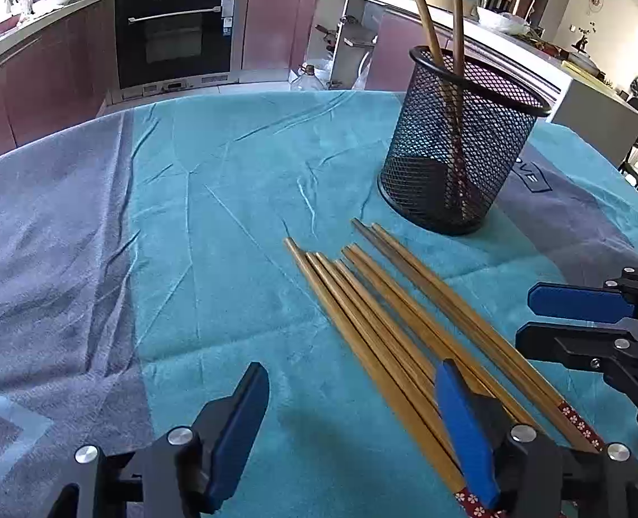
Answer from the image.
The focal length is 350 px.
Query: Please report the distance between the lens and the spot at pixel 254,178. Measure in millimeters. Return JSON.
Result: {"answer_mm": 213}
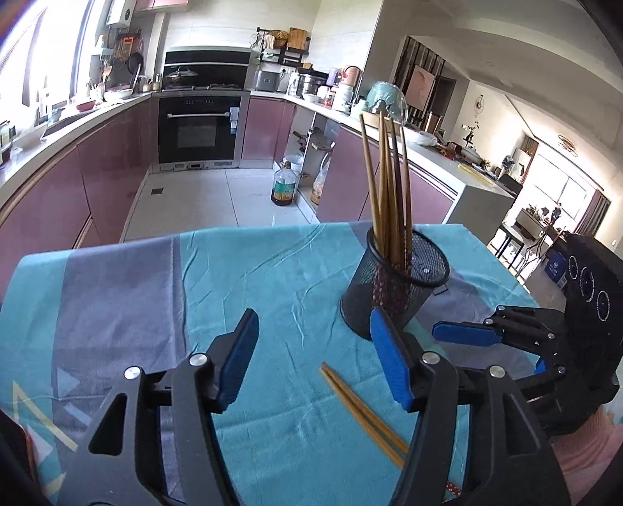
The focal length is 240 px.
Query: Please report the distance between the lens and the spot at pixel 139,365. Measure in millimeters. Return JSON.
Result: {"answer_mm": 147}
